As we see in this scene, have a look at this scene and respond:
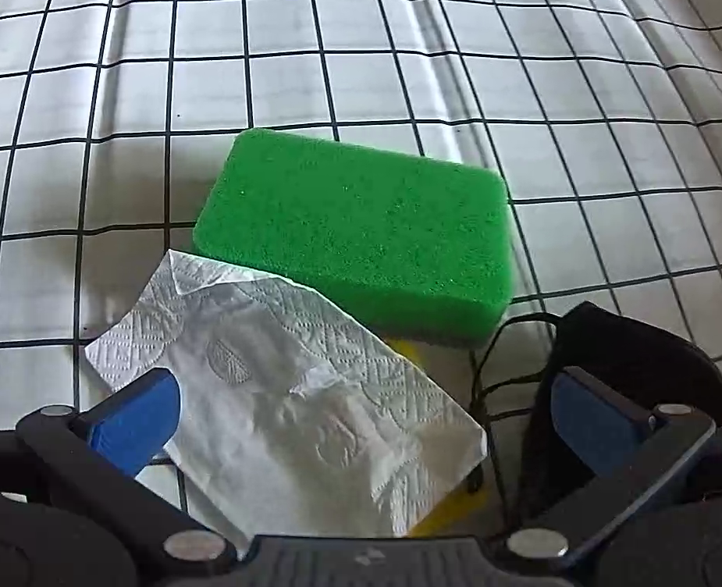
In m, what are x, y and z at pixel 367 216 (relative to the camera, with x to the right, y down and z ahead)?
(0.002, -0.025, 0.193)

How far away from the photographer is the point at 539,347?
0.738 ft

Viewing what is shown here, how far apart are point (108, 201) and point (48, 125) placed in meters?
0.05

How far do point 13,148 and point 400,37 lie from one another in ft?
0.65

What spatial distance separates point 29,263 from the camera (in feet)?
0.67

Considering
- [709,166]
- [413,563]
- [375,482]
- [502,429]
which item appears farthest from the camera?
[709,166]

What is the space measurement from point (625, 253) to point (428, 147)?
10.4 cm

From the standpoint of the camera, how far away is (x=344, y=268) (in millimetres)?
180

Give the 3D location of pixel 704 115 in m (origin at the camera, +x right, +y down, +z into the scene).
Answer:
(0.209, -0.103, 0.298)

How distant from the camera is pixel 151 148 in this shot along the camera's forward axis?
0.23 m

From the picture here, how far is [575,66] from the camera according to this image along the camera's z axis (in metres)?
0.29

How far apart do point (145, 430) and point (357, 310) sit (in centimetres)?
8.8

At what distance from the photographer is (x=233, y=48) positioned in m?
0.26

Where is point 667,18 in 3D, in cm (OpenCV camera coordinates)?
(21.7, -18.8, 33.6)

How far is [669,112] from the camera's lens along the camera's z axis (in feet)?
0.96

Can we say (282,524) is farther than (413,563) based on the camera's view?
Yes

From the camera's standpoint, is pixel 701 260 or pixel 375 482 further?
pixel 701 260

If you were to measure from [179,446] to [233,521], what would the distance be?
1.23 inches

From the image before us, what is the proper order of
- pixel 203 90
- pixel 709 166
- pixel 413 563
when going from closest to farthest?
pixel 413 563 → pixel 203 90 → pixel 709 166

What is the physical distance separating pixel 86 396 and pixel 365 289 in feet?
0.35

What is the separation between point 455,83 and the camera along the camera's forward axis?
0.896 feet

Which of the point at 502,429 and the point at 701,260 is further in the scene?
the point at 701,260

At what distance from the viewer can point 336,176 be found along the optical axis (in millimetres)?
201
